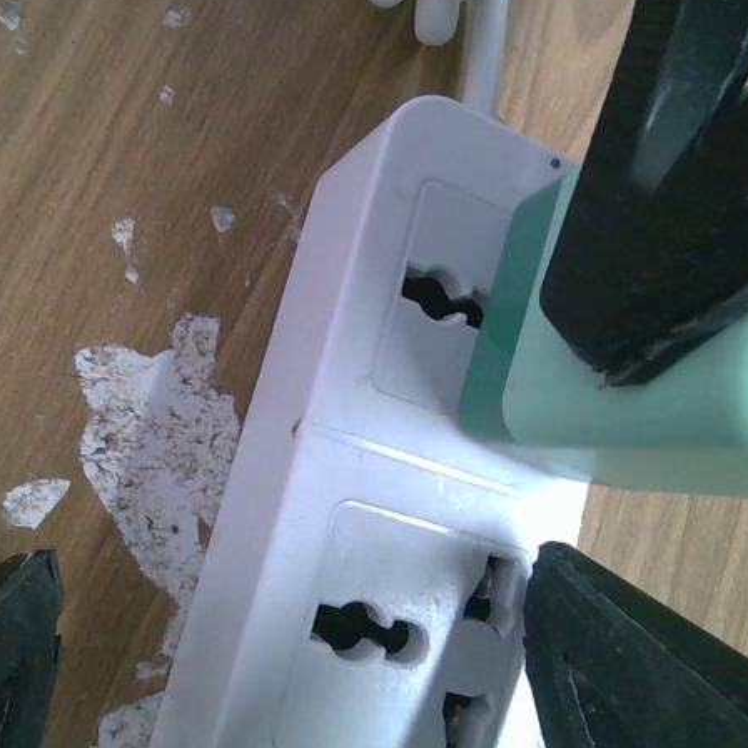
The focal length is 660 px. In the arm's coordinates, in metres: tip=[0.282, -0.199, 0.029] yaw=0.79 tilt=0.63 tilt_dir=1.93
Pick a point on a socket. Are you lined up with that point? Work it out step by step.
Socket: at (354, 600)
Spot straight below the gripper: (288, 592)
Offset right in the picture ~ 0.007 m
Offset up in the picture ~ 0.000 m
Picture right, in the arm's axes = (cos(yaw), sin(yaw)) = (cos(0.79), sin(0.79)) = (0.704, 0.710)
Picture up, in the arm's axes = (-sin(yaw), cos(yaw)) = (-0.710, 0.704)
Move = offset right * picture right + offset up * picture up = 0.007 * (0.704, 0.710) + 0.000 * (-0.710, 0.704) = (0.005, 0.005) m
New position = tip + move = (0.282, -0.199) + (0.005, 0.005) = (0.287, -0.194) m
Distance to move = sqrt(0.005**2 + 0.005**2) = 0.007 m
Lined up (within 0.02 m)? 0.007 < 0.02, so yes
